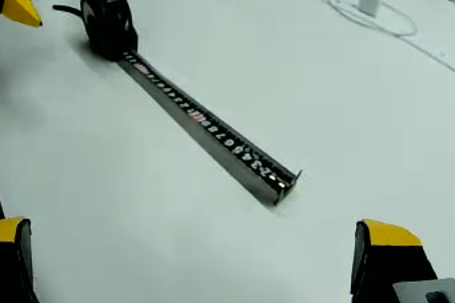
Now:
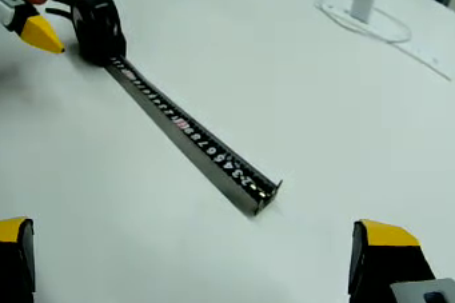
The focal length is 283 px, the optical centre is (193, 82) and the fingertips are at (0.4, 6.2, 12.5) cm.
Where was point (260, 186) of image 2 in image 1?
[280, 177]
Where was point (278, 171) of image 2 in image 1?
[297, 161]
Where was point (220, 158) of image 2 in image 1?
[239, 149]
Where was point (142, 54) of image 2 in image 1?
[154, 48]
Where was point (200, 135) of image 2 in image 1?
[217, 127]
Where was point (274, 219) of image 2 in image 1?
[293, 209]
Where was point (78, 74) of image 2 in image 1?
[89, 69]
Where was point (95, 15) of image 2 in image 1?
[106, 10]
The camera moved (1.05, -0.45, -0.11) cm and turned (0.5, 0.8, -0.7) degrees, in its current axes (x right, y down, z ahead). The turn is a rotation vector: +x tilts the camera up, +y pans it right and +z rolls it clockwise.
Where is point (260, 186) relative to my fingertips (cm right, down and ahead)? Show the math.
In image 1: (280, 177)
Lens distortion: too large to triangulate
Depth ≈ 19.3 cm
Right of the camera ≈ 4.9 cm
Down from the camera ≈ 7.6 cm
From the fingertips = (right, down, depth) - fingertips = (4.9, 7.6, 19.3) - (0.4, 6.2, 12.5) = (4.5, 1.4, 6.8) cm
Between the fingers? no
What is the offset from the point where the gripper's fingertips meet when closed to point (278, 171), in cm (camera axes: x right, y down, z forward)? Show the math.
In image 1: (297, 161)
Lens distortion: too large to triangulate
Depth ≈ 22.0 cm
Right of the camera ≈ 7.0 cm
Down from the camera ≈ 7.4 cm
From the fingertips = (right, down, depth) - fingertips = (7.0, 7.4, 22.0) - (0.4, 6.2, 12.5) = (6.6, 1.2, 9.5) cm
Between the fingers? no
